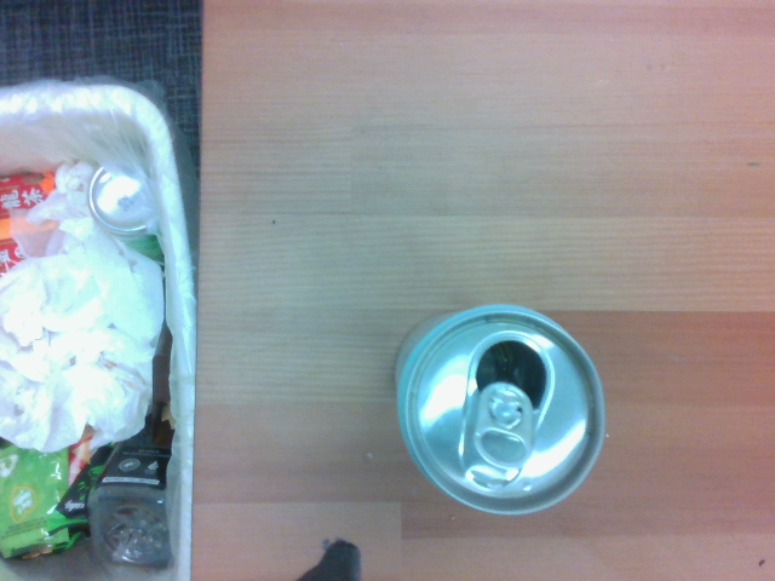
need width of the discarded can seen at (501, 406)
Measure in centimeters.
About 5.6 centimeters.
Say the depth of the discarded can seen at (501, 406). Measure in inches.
About 7.7 inches.
